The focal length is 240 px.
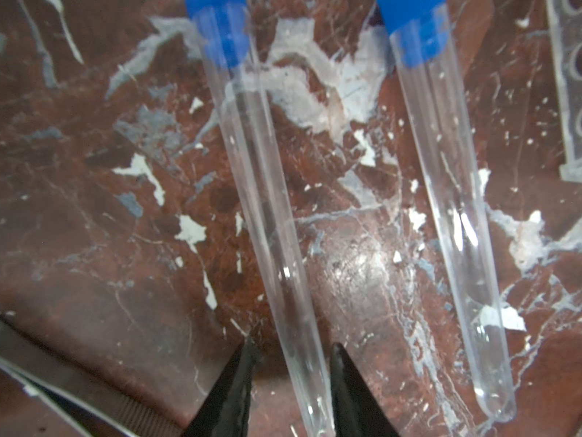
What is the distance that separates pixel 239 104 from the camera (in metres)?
0.077

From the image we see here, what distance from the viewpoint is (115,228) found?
0.081 meters

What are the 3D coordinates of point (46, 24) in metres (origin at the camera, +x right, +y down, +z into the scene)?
(-0.068, -0.050, 0.068)

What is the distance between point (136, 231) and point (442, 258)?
0.114 m

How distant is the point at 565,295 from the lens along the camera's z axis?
0.108 meters

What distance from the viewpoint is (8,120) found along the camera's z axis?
7.2cm

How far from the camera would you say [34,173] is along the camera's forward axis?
0.075 m

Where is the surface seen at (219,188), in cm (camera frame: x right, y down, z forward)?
(-2.4, -0.9, 8.2)

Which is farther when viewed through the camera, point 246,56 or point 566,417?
point 566,417

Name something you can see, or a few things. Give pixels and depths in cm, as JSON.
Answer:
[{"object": "outer tube", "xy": [271, 234], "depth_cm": 8.8}, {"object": "metal strip", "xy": [38, 363], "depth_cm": 8.4}, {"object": "inner tube", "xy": [460, 227], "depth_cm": 9.5}]

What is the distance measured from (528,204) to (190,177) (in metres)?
0.128

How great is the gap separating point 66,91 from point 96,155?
18 millimetres

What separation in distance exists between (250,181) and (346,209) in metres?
0.035

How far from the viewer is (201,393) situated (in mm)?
99

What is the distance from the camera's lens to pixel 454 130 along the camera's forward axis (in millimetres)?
86

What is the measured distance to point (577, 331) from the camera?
0.372ft

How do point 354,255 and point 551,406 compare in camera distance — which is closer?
point 354,255
